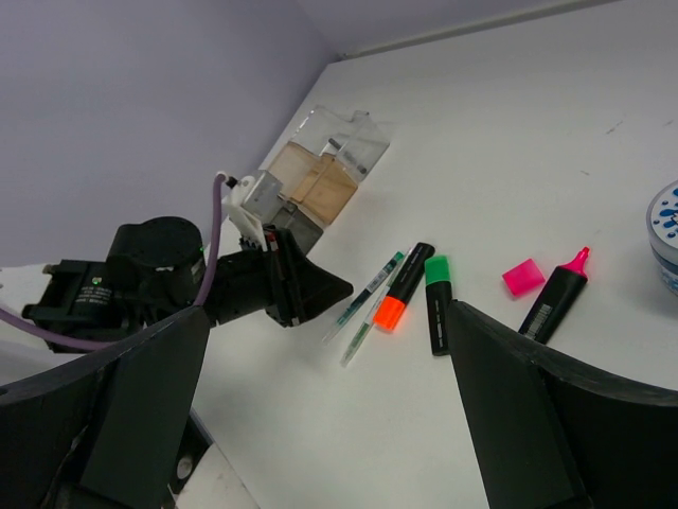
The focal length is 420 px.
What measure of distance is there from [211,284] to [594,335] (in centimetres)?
31.3

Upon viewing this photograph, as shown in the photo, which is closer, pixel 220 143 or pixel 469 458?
pixel 469 458

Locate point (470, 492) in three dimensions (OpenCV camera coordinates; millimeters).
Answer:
(101, 183, 323)

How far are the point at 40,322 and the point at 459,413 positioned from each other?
0.360 m

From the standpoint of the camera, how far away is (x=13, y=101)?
25.08 inches

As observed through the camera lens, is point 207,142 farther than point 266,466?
Yes

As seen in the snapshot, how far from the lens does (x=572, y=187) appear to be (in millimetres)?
396

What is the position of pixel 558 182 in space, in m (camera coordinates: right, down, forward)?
(0.214, -0.073, 0.408)

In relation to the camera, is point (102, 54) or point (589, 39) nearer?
point (589, 39)

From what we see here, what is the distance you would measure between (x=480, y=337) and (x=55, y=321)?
35.7 centimetres

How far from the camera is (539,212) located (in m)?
0.405

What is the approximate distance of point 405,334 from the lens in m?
0.436

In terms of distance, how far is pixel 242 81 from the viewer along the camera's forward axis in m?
0.832

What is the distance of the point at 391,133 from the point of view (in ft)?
2.073

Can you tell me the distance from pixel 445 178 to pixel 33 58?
651 mm

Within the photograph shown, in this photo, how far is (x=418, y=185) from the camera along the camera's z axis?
1.756 feet

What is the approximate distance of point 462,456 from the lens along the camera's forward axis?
34.0 centimetres
